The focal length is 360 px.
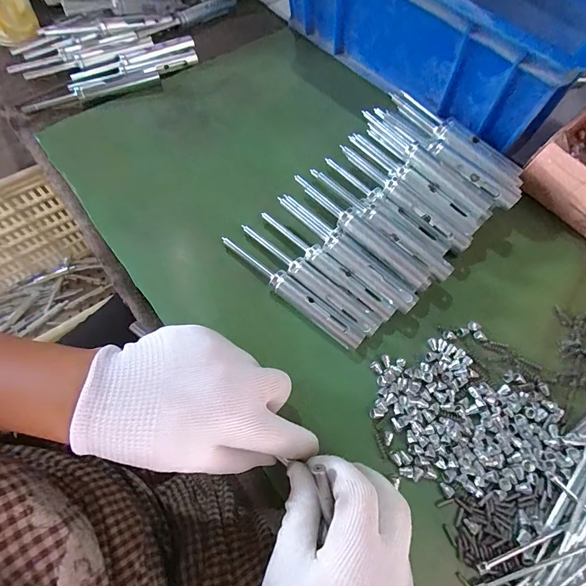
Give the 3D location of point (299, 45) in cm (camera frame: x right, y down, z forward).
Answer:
(0.9, -31.1, 45.1)

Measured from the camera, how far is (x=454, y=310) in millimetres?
310

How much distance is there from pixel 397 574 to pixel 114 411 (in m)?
0.165

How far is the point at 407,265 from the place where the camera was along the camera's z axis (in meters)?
0.300

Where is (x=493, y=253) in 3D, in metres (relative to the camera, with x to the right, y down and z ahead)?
(0.186, -0.037, 0.334)

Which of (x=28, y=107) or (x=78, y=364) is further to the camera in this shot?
(x=28, y=107)

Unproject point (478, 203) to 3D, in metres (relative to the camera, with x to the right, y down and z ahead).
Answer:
(0.161, -0.078, 0.312)

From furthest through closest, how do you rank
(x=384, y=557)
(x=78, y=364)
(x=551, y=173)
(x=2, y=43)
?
(x=2, y=43) > (x=551, y=173) > (x=78, y=364) > (x=384, y=557)

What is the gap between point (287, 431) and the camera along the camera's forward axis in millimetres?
219

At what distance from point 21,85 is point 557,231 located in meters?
0.586

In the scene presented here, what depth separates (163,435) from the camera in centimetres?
19.1

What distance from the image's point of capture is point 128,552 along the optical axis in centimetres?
29.9

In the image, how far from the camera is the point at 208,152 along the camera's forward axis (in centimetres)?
38.1

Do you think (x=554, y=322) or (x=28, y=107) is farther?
(x=28, y=107)

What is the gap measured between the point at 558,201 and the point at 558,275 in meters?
0.073

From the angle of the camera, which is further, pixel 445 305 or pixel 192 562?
pixel 192 562

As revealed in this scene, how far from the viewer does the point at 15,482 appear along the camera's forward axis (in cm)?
21.1

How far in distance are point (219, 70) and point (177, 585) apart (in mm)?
536

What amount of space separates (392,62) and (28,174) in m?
0.688

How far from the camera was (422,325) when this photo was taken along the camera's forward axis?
304 mm

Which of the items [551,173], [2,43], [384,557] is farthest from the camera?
[2,43]

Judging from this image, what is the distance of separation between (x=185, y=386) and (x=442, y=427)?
189mm

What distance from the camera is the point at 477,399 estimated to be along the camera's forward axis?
276mm
